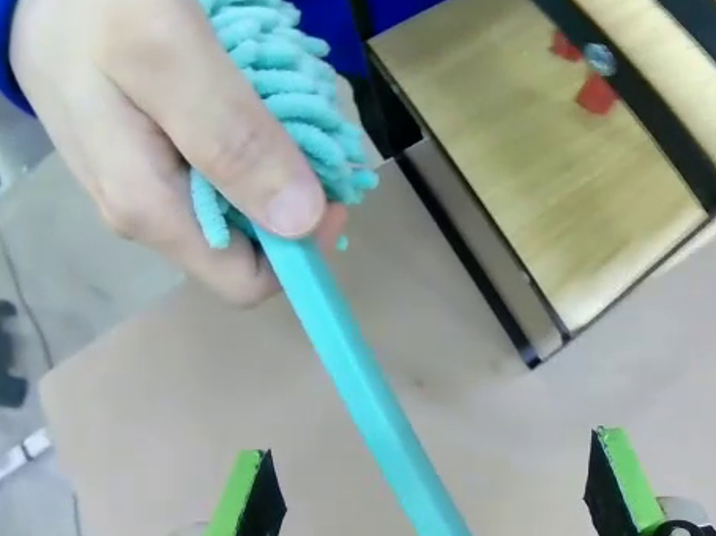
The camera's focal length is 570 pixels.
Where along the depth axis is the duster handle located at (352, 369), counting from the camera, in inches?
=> 5.7 inches
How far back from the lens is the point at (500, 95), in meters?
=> 0.294 meters
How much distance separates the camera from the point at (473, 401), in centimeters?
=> 40.9 centimeters
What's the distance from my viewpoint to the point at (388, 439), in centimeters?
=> 14.4 centimeters
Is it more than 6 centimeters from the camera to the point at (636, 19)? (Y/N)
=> Y
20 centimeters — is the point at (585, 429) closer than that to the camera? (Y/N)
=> N
